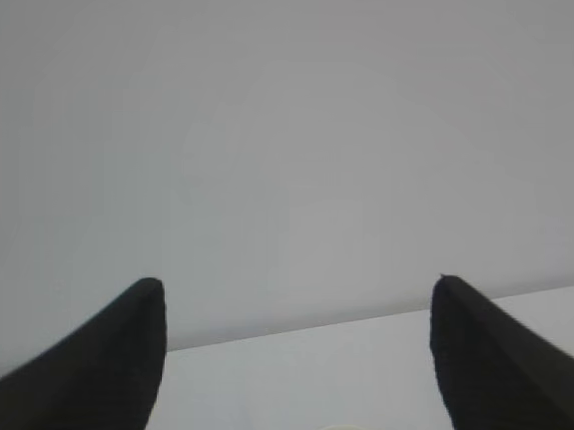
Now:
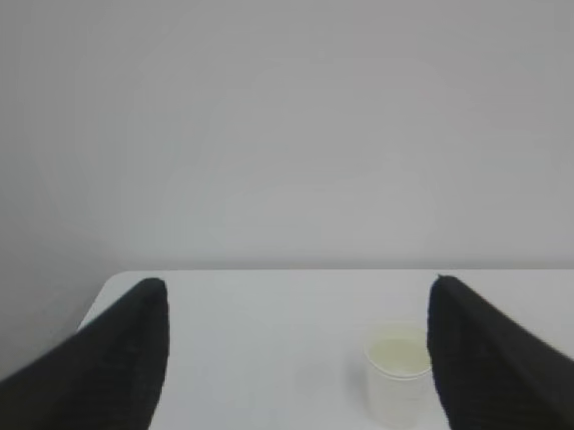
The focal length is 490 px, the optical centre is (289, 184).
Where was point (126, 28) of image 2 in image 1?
out of view
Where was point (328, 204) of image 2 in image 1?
[231, 263]
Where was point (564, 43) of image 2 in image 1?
[485, 41]
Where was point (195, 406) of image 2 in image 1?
out of view
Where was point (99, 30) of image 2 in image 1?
out of view
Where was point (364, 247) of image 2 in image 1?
[283, 310]
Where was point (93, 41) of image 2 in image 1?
out of view
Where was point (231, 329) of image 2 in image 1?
out of view
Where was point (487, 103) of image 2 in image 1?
[406, 119]
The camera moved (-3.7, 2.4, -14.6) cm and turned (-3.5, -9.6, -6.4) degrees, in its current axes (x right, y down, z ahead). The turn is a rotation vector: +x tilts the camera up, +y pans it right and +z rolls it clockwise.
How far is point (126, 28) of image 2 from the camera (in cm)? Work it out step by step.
Match in image 1: out of view, so can't triangulate
Depth ≈ 59.8 cm
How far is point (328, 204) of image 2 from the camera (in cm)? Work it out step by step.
Match in image 1: (231, 263)
Lens distortion: small
With the camera's turn undone = (231, 263) rotated by (3.5, 9.6, 6.4) degrees = (307, 230)
Disparity in y = 230 − 204 = 26 px
Pixels from centre = 230 − 184 = 46 px
Depth = (focal length × move down − pixels from centre × move ahead) ÷ disparity = (490 × 2.4 − 46 × (-14.6)) ÷ 26 = (1176 − (-671.6)) ÷ 26 = 1847.6 ÷ 26 = 71.1 cm
